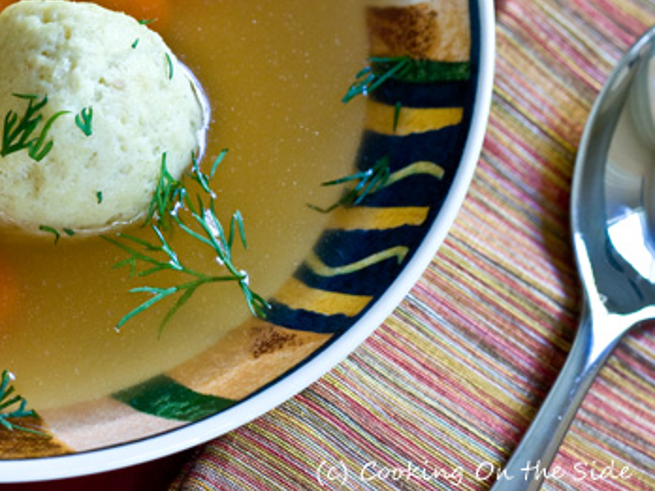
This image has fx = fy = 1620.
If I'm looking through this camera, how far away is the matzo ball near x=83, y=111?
Approx. 26.9 centimetres
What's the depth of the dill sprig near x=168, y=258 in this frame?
Approx. 29.0 centimetres
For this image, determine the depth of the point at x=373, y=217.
Approx. 29.4 centimetres
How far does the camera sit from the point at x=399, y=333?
Approx. 30.2 centimetres
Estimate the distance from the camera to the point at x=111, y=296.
Approx. 28.7 centimetres
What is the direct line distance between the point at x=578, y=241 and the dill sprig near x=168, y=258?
Approx. 8.1 centimetres
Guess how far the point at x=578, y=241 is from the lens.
Approx. 30.8 centimetres
